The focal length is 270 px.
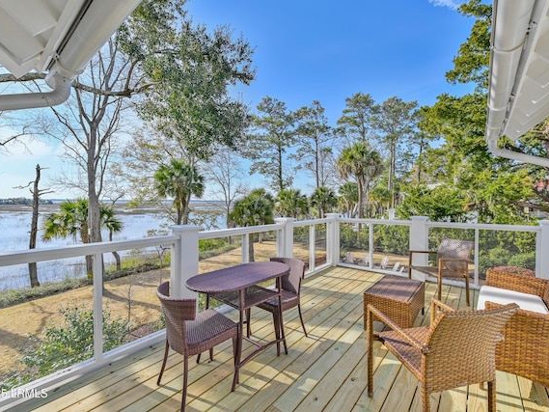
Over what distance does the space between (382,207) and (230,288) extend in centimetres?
1827

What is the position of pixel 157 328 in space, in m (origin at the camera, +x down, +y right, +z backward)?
(1.29, -1.22, -2.90)

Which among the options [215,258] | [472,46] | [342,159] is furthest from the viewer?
[342,159]

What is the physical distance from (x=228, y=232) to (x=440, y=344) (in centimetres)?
245

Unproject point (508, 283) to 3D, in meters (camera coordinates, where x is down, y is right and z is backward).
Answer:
(0.81, 2.48, -2.83)

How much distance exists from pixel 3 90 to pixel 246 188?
11435 millimetres

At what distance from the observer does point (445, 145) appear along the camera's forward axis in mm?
9951

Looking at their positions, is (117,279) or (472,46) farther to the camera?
(472,46)

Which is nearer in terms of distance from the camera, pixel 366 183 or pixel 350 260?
pixel 350 260

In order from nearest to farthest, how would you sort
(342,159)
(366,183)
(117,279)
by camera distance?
1. (117,279)
2. (342,159)
3. (366,183)

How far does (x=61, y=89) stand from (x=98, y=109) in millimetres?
9732

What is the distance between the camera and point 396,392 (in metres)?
2.02

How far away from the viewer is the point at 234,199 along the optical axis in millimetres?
16735

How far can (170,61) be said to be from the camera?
235 inches

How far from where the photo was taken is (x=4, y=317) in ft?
7.13

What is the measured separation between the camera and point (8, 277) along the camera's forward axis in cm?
235

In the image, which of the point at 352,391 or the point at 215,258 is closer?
the point at 352,391

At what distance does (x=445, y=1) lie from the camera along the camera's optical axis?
7.55 metres

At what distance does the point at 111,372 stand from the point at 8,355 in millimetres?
723

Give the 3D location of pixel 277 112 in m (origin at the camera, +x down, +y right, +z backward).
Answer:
(-6.39, 0.22, -18.64)

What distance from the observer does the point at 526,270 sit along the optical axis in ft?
13.0

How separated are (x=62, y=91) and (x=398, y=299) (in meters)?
3.65

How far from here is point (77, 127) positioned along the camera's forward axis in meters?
10.5
